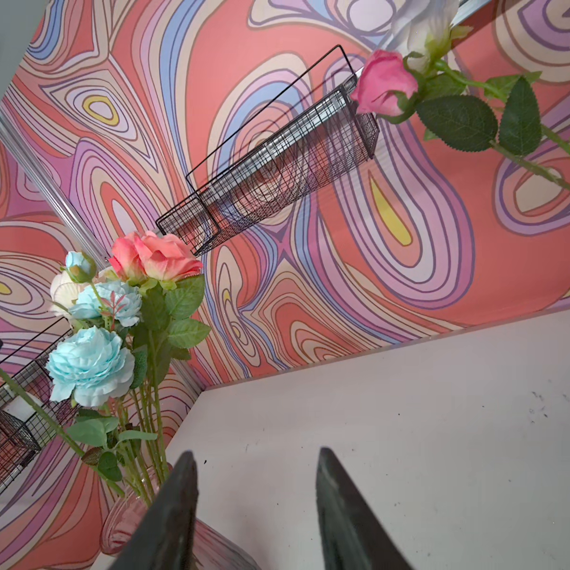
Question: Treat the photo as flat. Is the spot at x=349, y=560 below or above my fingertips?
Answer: Below.

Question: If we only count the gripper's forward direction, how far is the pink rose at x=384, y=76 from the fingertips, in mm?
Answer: 260 millimetres.

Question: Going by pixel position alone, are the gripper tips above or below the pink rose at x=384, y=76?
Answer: Below.

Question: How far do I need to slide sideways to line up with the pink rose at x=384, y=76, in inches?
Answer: Right 4.7 inches.

